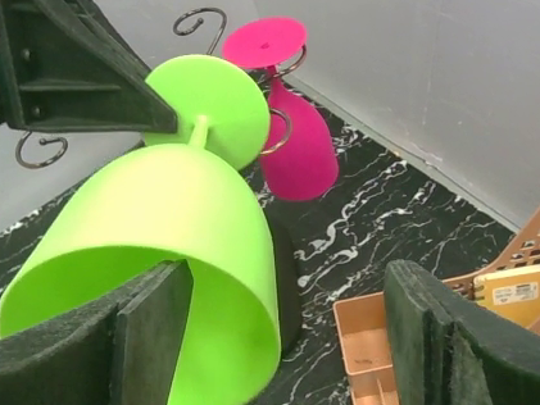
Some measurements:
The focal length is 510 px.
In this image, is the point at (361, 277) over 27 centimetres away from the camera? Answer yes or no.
yes
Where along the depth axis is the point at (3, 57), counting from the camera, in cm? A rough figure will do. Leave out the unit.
26
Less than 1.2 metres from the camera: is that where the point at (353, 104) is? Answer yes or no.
yes
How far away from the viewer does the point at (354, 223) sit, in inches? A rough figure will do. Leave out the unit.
28
